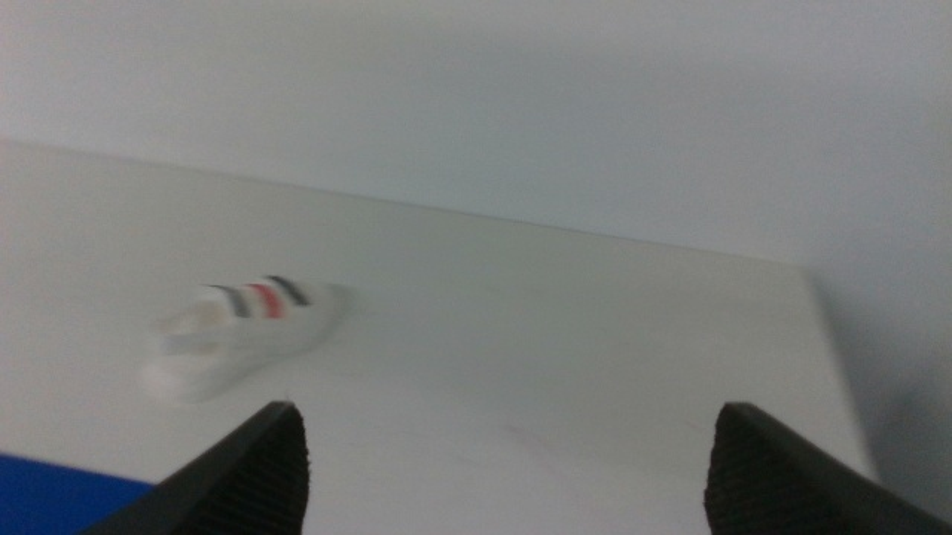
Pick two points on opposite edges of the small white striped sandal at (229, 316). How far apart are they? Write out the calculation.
Physical span ≈ 6.4 cm
Endpoints: (214, 286), (255, 368)
Apparent span = √((255 - 214)² + (368 - 286)²) = 92 px
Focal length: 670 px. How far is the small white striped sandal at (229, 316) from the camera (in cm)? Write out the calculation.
Depth = focal length × physical span / apparent span = 670 × 6.4 / 92 = 46.6 cm
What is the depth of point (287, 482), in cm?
10.5
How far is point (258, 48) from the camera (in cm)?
54.7
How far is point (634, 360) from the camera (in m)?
0.503
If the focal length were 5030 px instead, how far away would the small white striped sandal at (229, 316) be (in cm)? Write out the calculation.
Depth = focal length × physical span / apparent span = 5030 × 6.4 / 92 = 349.9 cm
